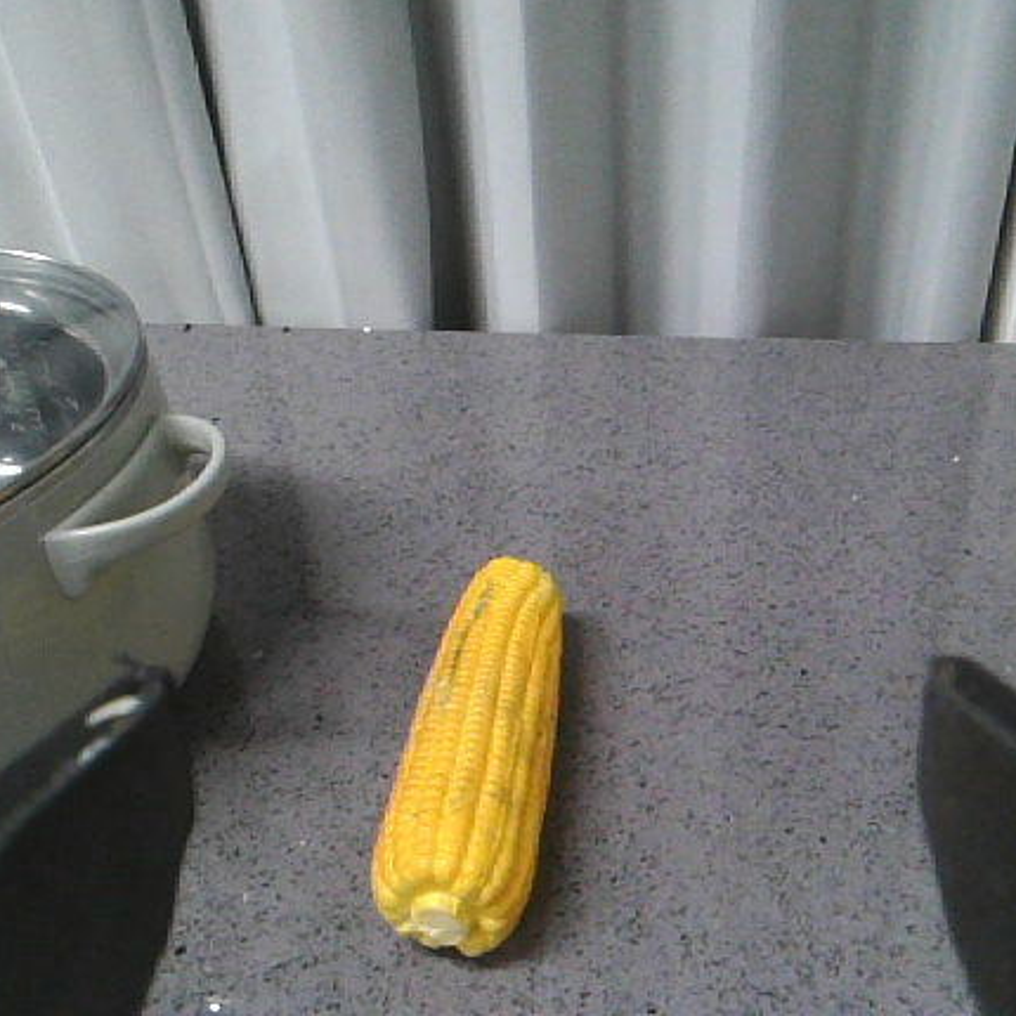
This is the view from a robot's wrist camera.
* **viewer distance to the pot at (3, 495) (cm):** 34.3
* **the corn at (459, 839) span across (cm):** 4.7
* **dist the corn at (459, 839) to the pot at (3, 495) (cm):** 16.9
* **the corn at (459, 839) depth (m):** 0.344
